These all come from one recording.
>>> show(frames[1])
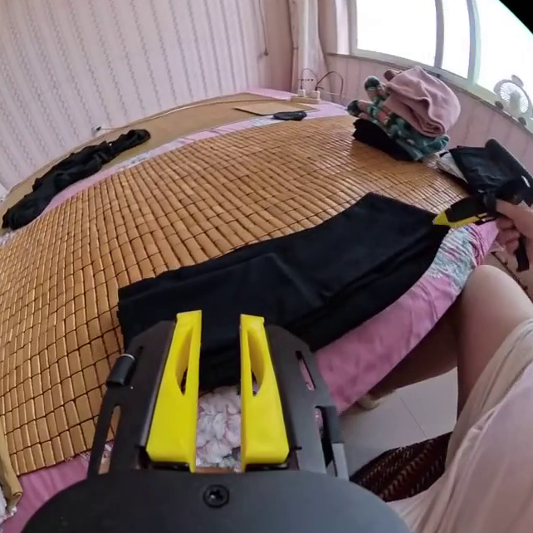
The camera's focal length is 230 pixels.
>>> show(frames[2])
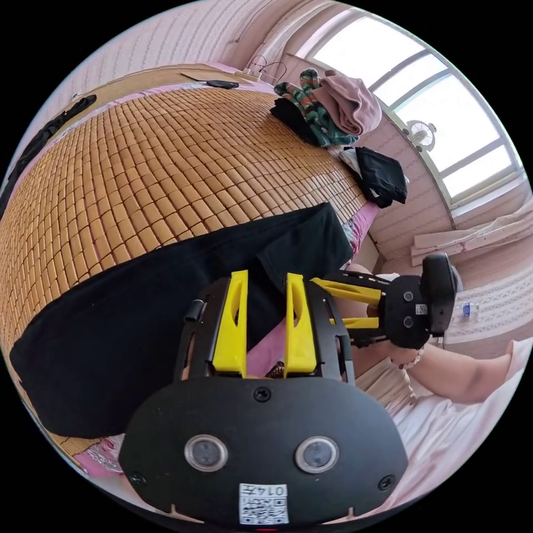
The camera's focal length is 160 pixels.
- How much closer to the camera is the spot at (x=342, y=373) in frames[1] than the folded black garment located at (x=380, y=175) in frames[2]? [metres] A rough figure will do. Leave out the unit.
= 0.17
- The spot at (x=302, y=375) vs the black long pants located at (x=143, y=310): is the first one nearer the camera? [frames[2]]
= Yes
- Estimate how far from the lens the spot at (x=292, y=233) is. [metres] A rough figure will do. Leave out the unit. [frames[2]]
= 0.27
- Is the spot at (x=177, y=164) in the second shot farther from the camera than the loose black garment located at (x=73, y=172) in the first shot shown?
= No
